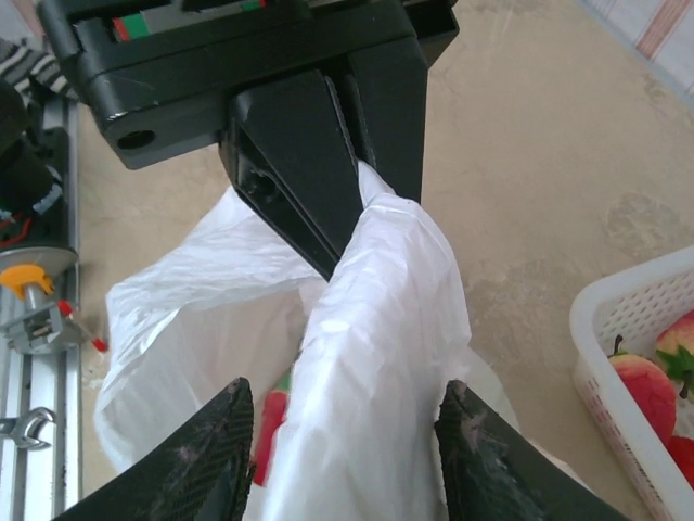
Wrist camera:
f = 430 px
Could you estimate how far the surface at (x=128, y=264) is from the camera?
~0.420 m
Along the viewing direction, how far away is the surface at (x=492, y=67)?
~0.552 m
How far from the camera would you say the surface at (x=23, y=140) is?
~0.416 m
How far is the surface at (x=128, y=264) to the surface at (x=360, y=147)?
~0.388 m
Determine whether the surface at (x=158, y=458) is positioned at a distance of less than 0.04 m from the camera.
nope
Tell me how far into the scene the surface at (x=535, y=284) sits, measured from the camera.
~0.396 m
